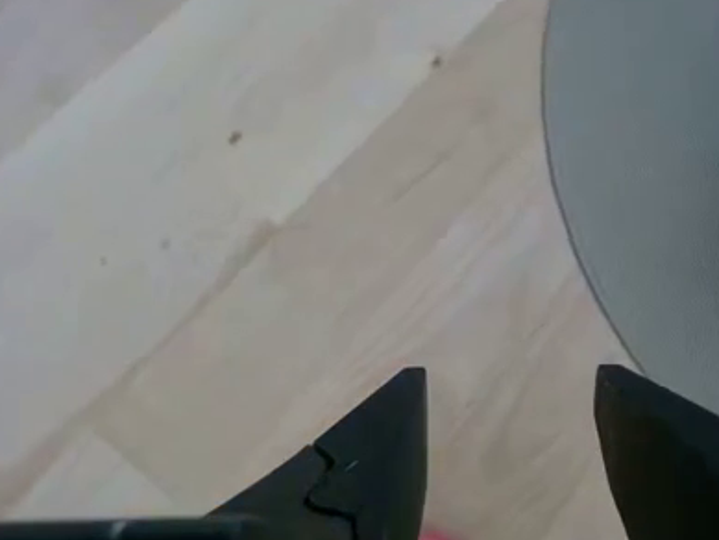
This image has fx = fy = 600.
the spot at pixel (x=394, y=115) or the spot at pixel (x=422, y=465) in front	the spot at pixel (x=422, y=465)
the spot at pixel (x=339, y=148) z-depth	23.4 centimetres
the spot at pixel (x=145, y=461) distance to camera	21.0 centimetres
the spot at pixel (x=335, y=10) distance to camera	25.0 centimetres
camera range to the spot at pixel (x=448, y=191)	22.7 centimetres
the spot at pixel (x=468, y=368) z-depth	21.0 centimetres
